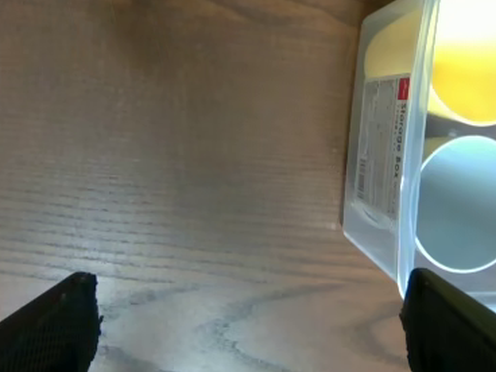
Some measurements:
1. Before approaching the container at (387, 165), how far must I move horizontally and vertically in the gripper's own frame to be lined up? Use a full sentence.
The sideways and vertical offset from the gripper's axis to the container at (387, 165) is 2.9 inches to the right and 1.5 inches down.
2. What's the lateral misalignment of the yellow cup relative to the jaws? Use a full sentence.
Seen from the wrist camera, the yellow cup is offset from the fingertips by 5.4 inches to the right.
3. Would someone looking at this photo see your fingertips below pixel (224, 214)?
Yes.
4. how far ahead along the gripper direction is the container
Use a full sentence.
Measured along the approach axis, the fingertips are short of the container by 5.1 inches.
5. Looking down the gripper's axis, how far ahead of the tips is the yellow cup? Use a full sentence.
In the pointing direction, the distance still to close between the jaws and the yellow cup is 7.0 inches.
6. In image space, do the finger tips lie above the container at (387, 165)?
No.
